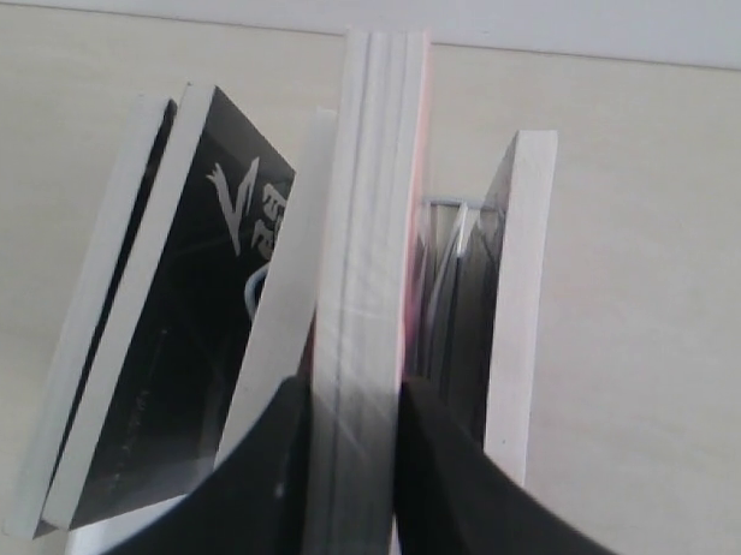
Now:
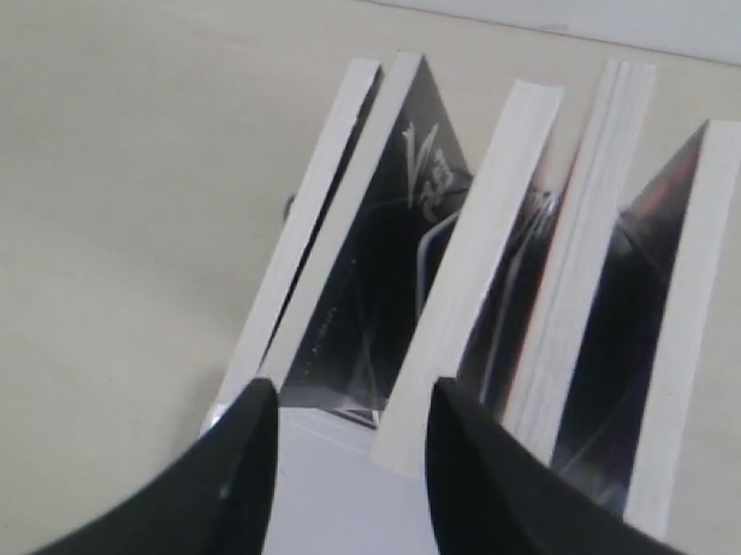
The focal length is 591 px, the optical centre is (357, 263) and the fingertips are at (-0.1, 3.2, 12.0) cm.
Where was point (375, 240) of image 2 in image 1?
[193, 300]
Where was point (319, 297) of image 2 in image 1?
[113, 392]
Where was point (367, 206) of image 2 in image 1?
[166, 261]
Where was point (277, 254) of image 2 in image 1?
[62, 339]
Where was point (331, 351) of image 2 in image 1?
[158, 432]
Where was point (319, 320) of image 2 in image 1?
[121, 415]
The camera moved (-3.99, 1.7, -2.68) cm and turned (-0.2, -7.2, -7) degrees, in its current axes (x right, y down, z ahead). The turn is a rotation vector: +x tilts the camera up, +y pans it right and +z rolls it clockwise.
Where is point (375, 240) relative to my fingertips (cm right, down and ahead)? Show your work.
In image 1: (193, 300)
Lens distortion: small
Corrected for the turn = (193, 300) rotated by (0.2, 7.2, 7) degrees = (267, 282)
Parallax in x = 267 − 375 = -108 px
Pixels from centre = 267 − 357 = -90 px
Depth = (focal length × move right − pixels from centre × move ahead) ÷ parallax = (591 × (-3.99) − (-90) × (-2.68)) ÷ (-108) = (-2358.09 − 241.2) ÷ (-108) = -2599.29 ÷ (-108) = 24.1 cm
Right of the camera = (x − centre x) × depth ÷ focal length = (375 − 357) × 24.1 ÷ 591 = 0.7 cm
Down from the camera = (y − centre y) × depth ÷ focal length = (240 − 263) × 24.1 ÷ 591 = -0.9 cm
Offset = (right, down, depth) − fingertips = (0.7, -0.9, 24.1) − (-0.1, 3.2, 12.0) = (0.8, -4.1, 12.1) cm
Is that point where the fingertips would close? no
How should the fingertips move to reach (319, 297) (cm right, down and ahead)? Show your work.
In image 1: (113, 392)
Lens distortion: small
Corrected for the turn = (113, 392) rotated by (0.2, 7.2, 7) degrees = (183, 359)
Parallax in x = 183 − 319 = -136 px
Pixels from centre = 183 − 357 = -174 px
Depth = (focal length × move right − pixels from centre × move ahead) ÷ parallax = (591 × (-3.99) − (-174) × (-2.68)) ÷ (-136) = (-2358.09 − 466.32) ÷ (-136) = -2824.41 ÷ (-136) = 20.8 cm
Right of the camera = (x − centre x) × depth ÷ focal length = (319 − 357) × 20.8 ÷ 591 = -1.3 cm
Down from the camera = (y − centre y) × depth ÷ focal length = (297 − 263) × 20.8 ÷ 591 = 1.2 cm
Offset = (right, down, depth) − fingertips = (-1.3, 1.2, 20.8) − (-0.1, 3.2, 12.0) = (-1.2, -2.0, 8.8) cm
Is that point where the fingertips would close? no
